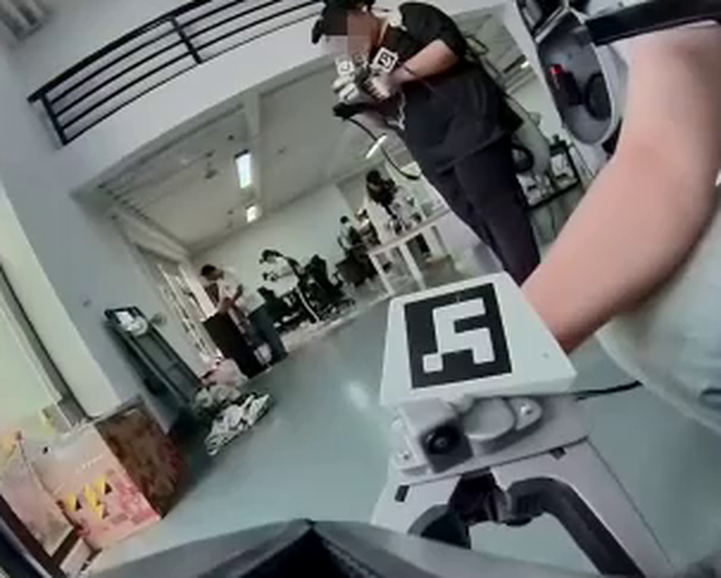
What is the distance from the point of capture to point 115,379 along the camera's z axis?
6.193ft

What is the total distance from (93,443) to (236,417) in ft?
2.817

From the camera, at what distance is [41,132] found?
2.718 metres

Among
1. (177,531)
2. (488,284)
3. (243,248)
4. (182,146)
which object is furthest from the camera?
(243,248)

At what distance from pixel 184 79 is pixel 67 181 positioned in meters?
1.497

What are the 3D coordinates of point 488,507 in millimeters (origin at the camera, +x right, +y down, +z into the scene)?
(81, 128, 187)

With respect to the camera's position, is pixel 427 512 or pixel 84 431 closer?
pixel 427 512

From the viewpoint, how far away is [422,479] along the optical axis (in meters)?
0.170

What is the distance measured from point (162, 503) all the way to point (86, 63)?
440.6 centimetres

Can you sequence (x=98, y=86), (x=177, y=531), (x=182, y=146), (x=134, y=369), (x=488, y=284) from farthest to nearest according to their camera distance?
(x=182, y=146) > (x=98, y=86) > (x=134, y=369) > (x=177, y=531) > (x=488, y=284)

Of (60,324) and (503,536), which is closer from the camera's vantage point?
(503,536)

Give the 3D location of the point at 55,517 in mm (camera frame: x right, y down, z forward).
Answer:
(-1413, 1027, 1091)

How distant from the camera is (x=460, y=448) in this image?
0.548 feet

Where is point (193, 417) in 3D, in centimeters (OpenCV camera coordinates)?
(-124.6, 94.7, 238.1)

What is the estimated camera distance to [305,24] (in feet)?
11.149

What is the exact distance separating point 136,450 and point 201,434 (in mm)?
895

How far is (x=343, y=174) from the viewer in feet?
21.665

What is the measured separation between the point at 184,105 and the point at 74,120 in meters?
1.260

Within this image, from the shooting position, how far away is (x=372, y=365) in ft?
6.729

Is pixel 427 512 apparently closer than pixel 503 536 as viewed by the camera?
Yes

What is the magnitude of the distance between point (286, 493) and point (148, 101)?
3684 millimetres

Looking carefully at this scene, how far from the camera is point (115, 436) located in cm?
123.2

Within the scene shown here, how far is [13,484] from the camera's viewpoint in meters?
1.013
